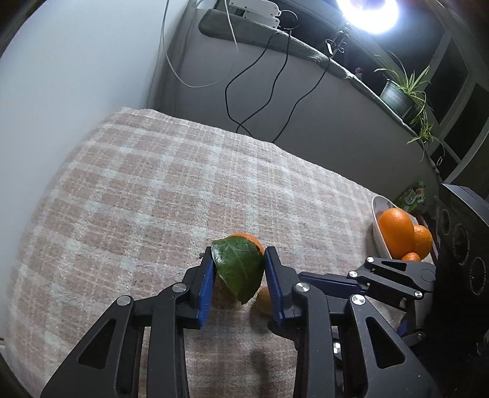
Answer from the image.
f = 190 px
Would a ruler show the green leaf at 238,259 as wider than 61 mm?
No
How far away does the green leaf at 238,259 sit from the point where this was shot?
~108 mm
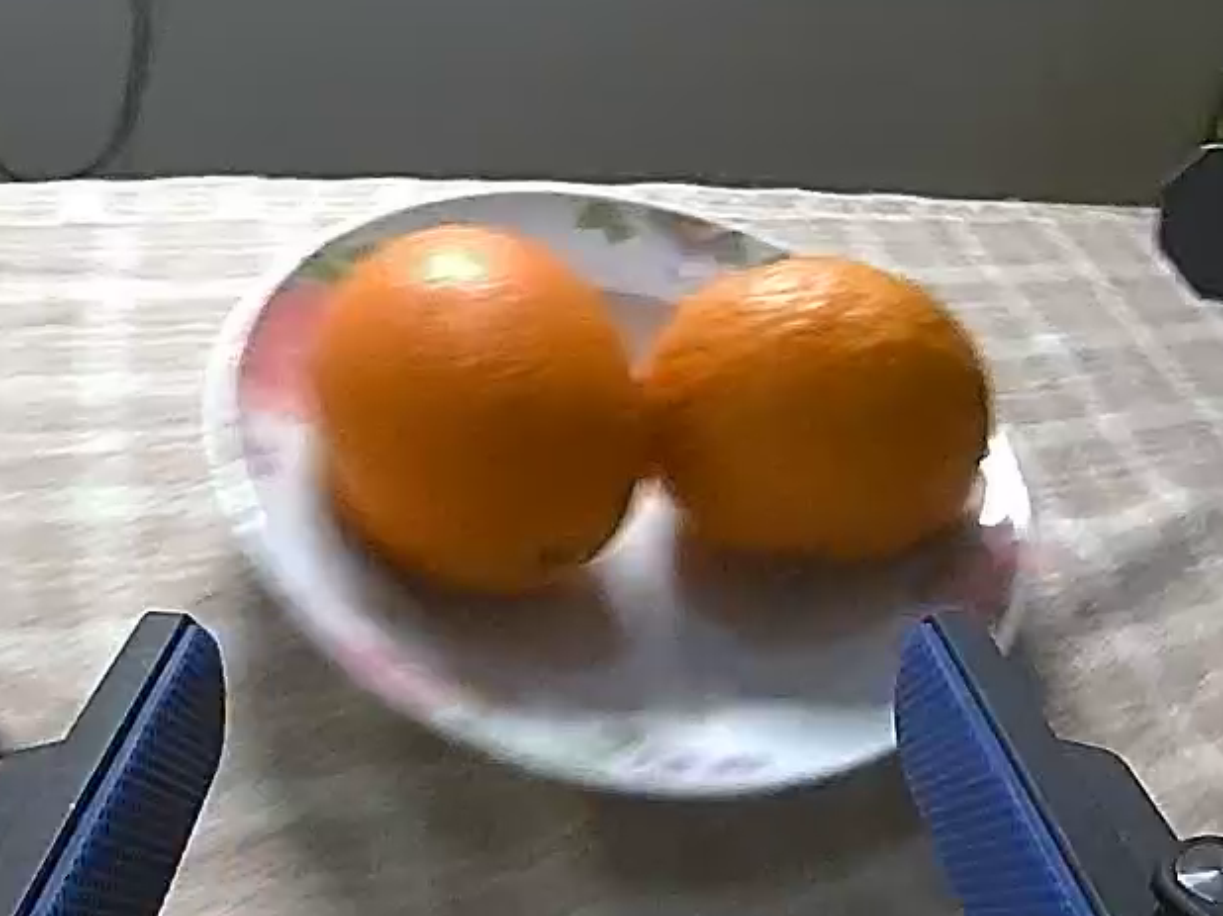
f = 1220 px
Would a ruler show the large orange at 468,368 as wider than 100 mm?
No
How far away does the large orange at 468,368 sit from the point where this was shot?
~215 mm
